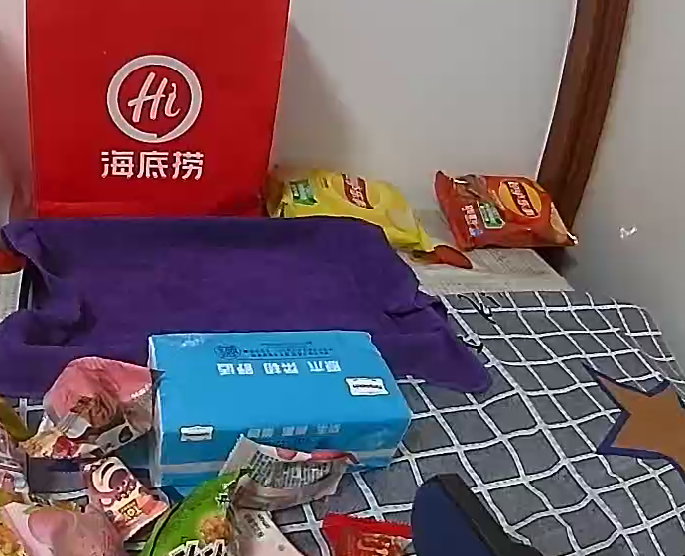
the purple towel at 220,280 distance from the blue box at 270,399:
21.9 centimetres.
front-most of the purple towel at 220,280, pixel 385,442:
Pixel 385,442.
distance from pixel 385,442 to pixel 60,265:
32.4 centimetres.
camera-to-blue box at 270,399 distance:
34.7 centimetres.
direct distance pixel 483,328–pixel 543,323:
8.7 centimetres.
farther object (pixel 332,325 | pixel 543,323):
Pixel 543,323.
